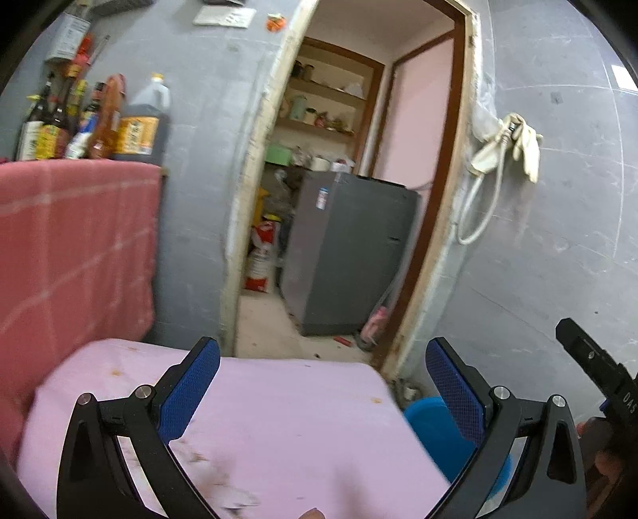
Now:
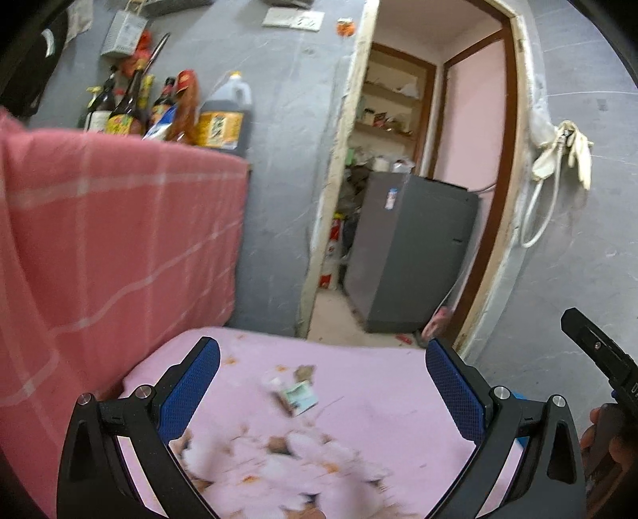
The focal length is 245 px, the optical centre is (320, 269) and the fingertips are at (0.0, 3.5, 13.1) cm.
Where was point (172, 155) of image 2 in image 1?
[57, 171]
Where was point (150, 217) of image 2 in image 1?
[38, 234]
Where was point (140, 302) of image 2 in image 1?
[39, 317]
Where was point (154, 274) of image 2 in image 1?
[50, 288]
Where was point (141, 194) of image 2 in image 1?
[27, 215]
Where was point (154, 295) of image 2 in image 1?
[53, 309]
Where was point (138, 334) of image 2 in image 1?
[42, 348]
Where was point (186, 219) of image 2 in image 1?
[80, 232]
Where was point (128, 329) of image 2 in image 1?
[32, 343]
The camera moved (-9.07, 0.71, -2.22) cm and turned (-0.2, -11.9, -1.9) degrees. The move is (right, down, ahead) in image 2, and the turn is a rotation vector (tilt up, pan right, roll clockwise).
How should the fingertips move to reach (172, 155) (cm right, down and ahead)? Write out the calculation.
Match in image 1: (57, 171)
Lens distortion: too large to triangulate
Depth: about 19.9 cm
Right of the camera: about -15.2 cm
Down from the camera: about -11.8 cm
Offset = (right, down, depth) - fingertips = (-15.2, -11.8, 19.9) - (0.0, 3.5, 13.1) = (-15.2, -15.3, 6.8) cm
Between the fingers? no
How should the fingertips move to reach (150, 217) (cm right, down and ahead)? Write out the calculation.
Match in image 1: (38, 234)
Lens distortion: too large to triangulate
Depth: about 19.3 cm
Right of the camera: about -16.6 cm
Down from the camera: about -5.1 cm
Offset = (right, down, depth) - fingertips = (-16.6, -5.1, 19.3) - (0.0, 3.5, 13.1) = (-16.6, -8.6, 6.2) cm
Between the fingers? no
